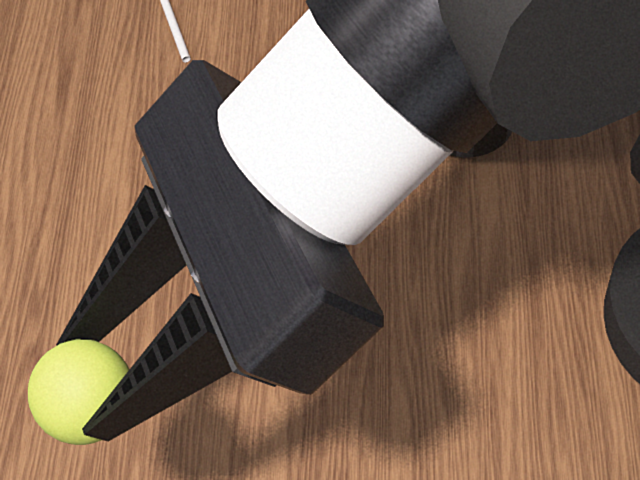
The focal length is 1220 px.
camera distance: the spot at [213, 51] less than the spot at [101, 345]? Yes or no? No
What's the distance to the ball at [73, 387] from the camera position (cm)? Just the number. 44.4
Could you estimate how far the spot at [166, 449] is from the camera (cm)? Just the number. 70.4
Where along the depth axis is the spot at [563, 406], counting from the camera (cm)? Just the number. 70.6
